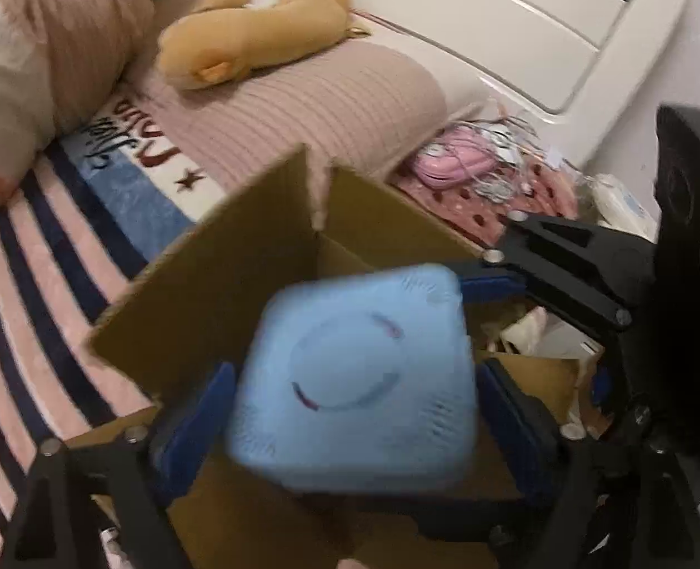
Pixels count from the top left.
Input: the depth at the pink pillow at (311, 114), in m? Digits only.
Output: 0.328
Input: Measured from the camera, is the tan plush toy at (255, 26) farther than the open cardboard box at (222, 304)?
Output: Yep
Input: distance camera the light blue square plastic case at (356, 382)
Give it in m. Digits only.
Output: 0.103
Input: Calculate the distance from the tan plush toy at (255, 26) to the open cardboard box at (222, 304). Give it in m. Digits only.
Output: 0.358
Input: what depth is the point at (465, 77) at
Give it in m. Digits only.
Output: 0.425
